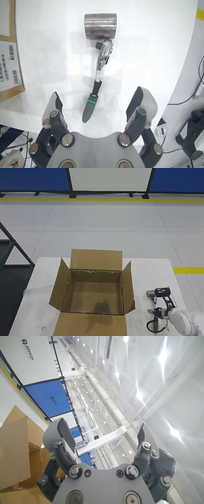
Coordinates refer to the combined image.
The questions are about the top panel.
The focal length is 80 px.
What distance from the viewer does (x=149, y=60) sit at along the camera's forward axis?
16.8 cm

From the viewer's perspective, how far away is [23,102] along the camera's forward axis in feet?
0.723

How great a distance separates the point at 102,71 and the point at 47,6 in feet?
0.577

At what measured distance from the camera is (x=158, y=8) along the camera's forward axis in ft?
0.435

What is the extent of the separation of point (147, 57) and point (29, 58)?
0.905 ft

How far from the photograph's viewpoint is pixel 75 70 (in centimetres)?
18.3

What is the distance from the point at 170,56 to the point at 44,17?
0.937ft

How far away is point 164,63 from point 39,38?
11.39 inches

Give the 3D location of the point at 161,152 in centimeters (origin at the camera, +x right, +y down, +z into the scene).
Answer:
(5.0, 5.5, 5.7)

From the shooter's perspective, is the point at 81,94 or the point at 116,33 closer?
the point at 116,33

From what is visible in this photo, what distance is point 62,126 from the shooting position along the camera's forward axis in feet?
0.219

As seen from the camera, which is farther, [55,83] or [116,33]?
[55,83]

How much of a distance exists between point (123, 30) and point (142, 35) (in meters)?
0.041

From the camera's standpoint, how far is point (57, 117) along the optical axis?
7.3 cm

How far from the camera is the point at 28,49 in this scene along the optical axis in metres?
0.169

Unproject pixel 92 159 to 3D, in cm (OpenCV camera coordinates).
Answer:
(-0.4, 4.6, 4.5)

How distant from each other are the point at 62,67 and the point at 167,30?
0.244 meters

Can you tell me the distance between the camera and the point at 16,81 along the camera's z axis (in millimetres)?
178

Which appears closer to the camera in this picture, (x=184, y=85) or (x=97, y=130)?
(x=97, y=130)

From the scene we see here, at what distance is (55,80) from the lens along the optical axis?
0.193 meters

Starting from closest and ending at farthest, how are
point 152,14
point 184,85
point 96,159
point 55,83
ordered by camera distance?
1. point 96,159
2. point 152,14
3. point 55,83
4. point 184,85

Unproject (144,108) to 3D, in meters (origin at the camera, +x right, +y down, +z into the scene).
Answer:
(0.046, 0.026, 0.079)

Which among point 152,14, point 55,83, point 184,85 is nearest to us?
point 152,14
